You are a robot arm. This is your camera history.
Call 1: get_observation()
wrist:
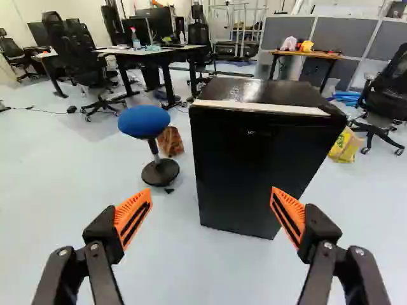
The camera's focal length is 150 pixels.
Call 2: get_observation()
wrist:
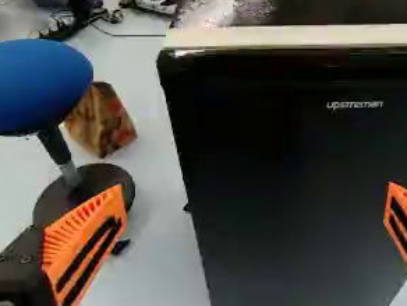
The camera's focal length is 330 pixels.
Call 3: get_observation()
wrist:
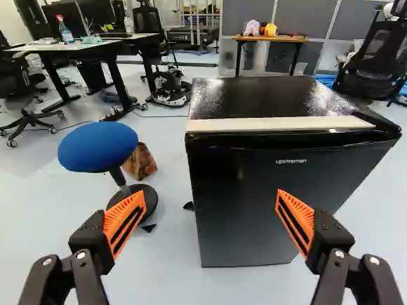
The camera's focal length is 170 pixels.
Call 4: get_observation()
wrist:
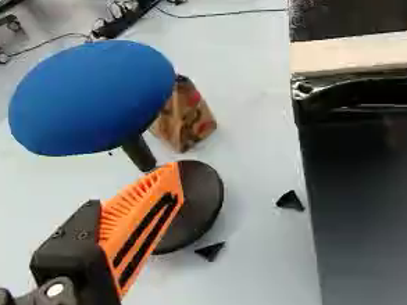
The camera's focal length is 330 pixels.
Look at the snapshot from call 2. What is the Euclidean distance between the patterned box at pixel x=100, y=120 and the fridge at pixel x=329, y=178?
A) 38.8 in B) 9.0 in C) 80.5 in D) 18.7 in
A) 38.8 in
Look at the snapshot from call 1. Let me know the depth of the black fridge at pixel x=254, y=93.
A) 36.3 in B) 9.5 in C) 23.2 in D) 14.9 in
C) 23.2 in
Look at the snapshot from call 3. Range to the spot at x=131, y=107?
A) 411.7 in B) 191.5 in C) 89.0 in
C) 89.0 in
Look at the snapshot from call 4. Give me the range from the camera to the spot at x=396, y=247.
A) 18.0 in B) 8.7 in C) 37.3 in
A) 18.0 in
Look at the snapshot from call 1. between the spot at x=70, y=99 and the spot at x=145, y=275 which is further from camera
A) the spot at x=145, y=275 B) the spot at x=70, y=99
B) the spot at x=70, y=99
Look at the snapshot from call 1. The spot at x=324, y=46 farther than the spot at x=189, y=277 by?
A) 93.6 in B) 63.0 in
B) 63.0 in
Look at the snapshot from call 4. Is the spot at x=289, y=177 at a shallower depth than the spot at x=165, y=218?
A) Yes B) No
B) No
